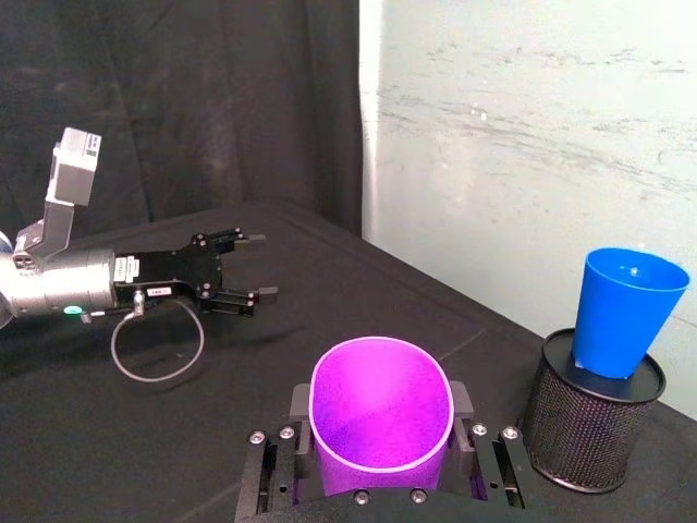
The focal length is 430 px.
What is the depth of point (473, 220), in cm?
88.4
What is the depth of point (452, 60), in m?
0.82
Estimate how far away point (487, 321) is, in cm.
53.5
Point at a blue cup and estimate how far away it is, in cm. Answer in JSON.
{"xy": [633, 289], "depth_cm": 27.1}
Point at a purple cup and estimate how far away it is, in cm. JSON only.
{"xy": [381, 397], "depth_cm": 17.0}
